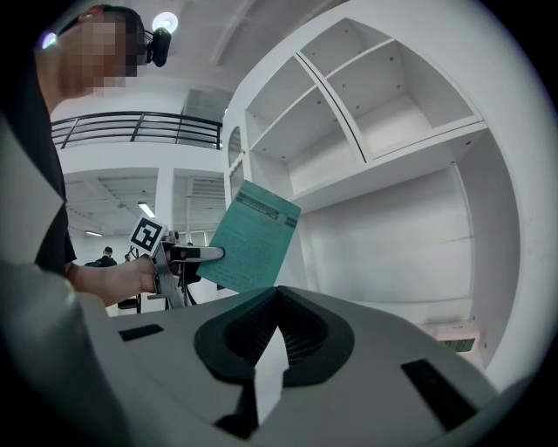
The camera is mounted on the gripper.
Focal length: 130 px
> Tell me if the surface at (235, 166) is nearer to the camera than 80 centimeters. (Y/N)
Y
